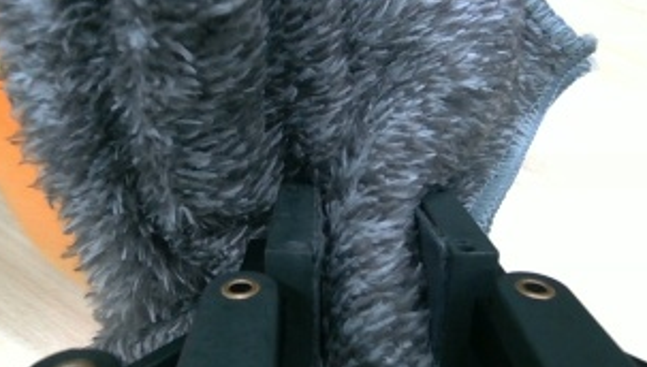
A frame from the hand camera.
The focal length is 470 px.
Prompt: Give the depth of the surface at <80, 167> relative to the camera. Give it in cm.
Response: Approx. 8.7 centimeters.

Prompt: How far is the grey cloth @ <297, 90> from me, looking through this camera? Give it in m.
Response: Approx. 0.093 meters.

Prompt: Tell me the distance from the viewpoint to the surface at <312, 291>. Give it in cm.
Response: Approx. 7.6 centimeters.

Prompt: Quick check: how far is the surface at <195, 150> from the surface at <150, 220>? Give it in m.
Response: Approx. 0.018 meters.

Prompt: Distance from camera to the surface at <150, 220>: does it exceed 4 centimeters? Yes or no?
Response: Yes.

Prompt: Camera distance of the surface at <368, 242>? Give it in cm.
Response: Approx. 8.9 centimeters.

